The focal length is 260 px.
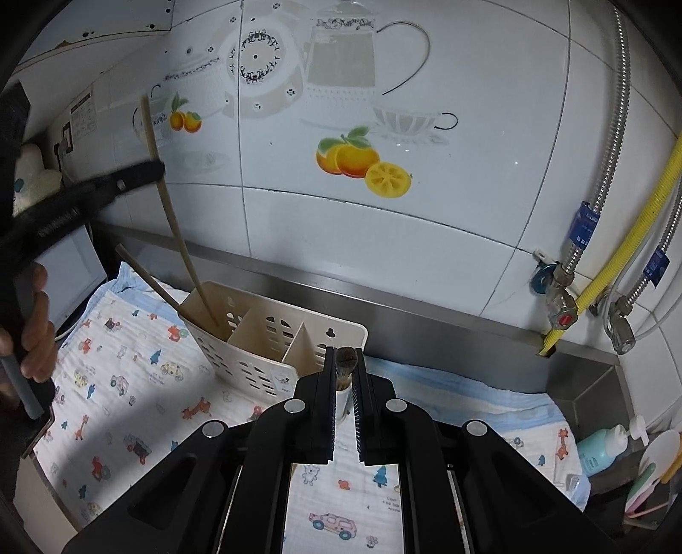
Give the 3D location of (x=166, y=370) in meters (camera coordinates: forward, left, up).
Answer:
(0.331, 0.271, -0.126)

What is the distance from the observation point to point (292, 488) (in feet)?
0.786

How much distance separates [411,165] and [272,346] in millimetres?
265

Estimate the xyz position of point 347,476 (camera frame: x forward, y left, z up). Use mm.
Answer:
(256, -9, -223)

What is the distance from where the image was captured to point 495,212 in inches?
8.89

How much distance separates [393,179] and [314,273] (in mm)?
165

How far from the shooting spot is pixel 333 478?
25.4 centimetres

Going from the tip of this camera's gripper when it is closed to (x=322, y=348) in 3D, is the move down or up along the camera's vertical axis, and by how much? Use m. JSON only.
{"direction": "down", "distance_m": 0.029}

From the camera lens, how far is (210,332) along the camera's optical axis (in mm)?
289

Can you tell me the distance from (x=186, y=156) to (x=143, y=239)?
22.2cm

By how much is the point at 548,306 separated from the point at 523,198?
0.115 m

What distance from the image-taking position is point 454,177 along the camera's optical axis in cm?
22.0

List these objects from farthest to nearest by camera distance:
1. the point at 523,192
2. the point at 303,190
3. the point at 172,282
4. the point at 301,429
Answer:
the point at 172,282 → the point at 303,190 → the point at 523,192 → the point at 301,429

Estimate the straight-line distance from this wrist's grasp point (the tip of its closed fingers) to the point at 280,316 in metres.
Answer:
0.164

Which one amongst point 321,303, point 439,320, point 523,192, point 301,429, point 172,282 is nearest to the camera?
point 301,429

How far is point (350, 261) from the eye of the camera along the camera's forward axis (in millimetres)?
324

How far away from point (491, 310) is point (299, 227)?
0.269 metres

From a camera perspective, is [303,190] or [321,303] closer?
[303,190]

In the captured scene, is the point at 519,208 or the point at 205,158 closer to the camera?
the point at 519,208

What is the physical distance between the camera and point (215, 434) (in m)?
0.061

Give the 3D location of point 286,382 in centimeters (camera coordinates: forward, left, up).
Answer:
(24.1, 5.3, -9.0)

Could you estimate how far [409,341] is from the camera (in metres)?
0.343

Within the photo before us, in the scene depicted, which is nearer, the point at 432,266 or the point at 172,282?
the point at 432,266

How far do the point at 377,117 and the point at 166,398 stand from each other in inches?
17.33

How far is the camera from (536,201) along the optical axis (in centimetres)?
20.0

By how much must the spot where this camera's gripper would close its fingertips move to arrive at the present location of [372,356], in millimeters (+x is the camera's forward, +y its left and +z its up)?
(252, -47, -63)

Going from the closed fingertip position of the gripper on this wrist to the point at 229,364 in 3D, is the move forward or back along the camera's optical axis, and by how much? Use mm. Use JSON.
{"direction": "forward", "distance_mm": 134}
